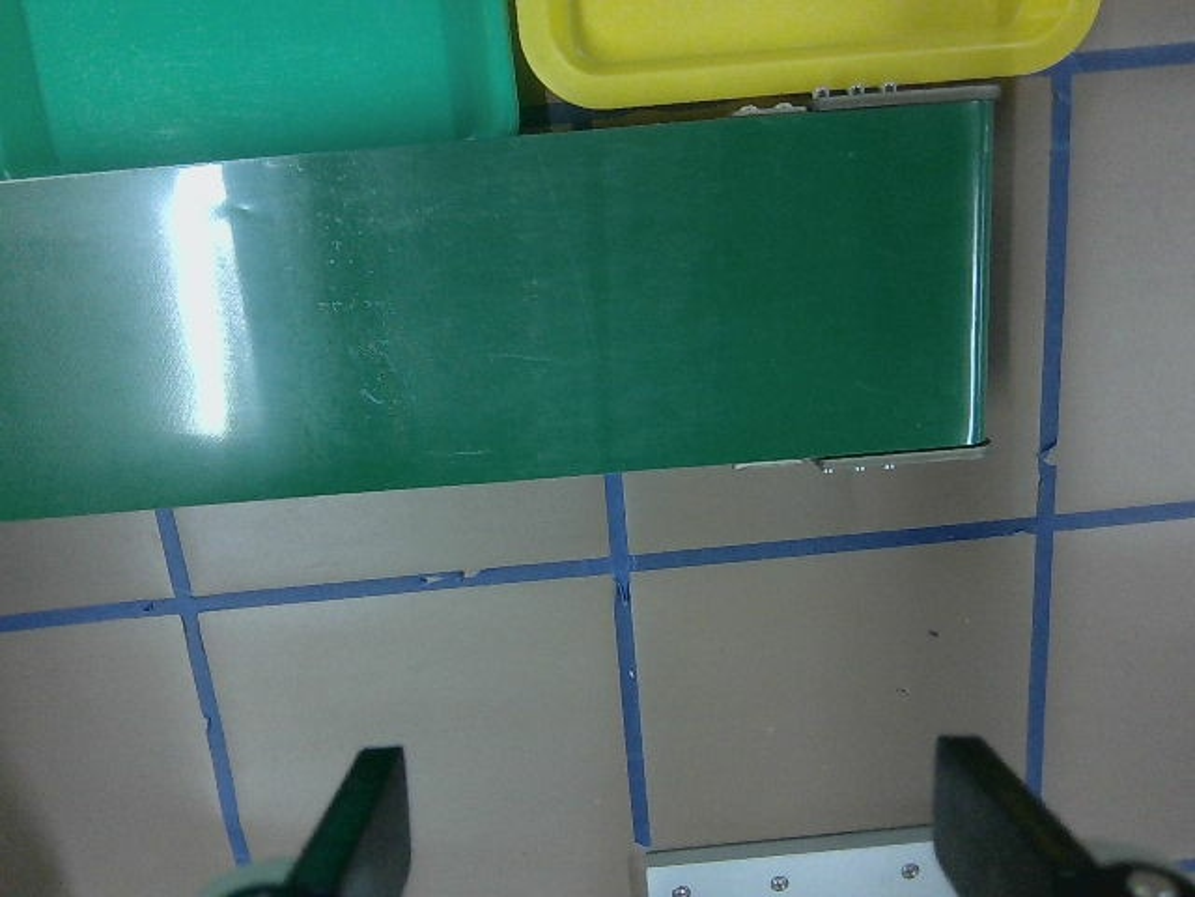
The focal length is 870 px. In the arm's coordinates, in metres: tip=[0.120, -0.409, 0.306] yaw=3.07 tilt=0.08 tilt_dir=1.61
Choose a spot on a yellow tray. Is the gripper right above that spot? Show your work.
Yellow tray: at (607, 55)
Spot straight below the gripper: (622, 472)
Gap right in the image ≈ -0.002 m
Gap up in the image ≈ 0.193 m
Image right, in the arm's axes = (cos(yaw), sin(yaw)) = (cos(3.07), sin(3.07)) = (-0.997, 0.072)
Image up, in the arm's axes = (-sin(yaw), cos(yaw)) = (-0.072, -0.997)
Move = gap right · image right + gap up · image up = -0.002 · (-0.997, 0.072) + 0.193 · (-0.072, -0.997) = (-0.012, -0.193) m
Goal = tip + move = (0.120, -0.409) + (-0.012, -0.193) = (0.108, -0.602) m
Distance to move = √((-0.012)² + (-0.193)²) = 0.193 m
Lined up (within 0.02 m)? 0.193 ≥ 0.02, so no
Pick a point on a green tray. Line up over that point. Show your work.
Green tray: at (729, 290)
Spot straight below the gripper: (622, 472)
Gap right in the image ≈ 0.047 m
Gap up in the image ≈ 0.082 m
Image right, in the arm's axes = (cos(yaw), sin(yaw)) = (cos(3.07), sin(3.07)) = (-0.997, 0.072)
Image up, in the arm's axes = (-sin(yaw), cos(yaw)) = (-0.072, -0.997)
Move = gap right · image right + gap up · image up = 0.047 · (-0.997, 0.072) + 0.082 · (-0.072, -0.997) = (-0.053, -0.078) m
Goal = tip + move = (0.120, -0.409) + (-0.053, -0.078) = (0.067, -0.487) m
Distance to move = √((-0.053)² + (-0.078)²) = 0.094 m
Lined up before moving (within 0.02 m)? 0.094 ≥ 0.02, so no
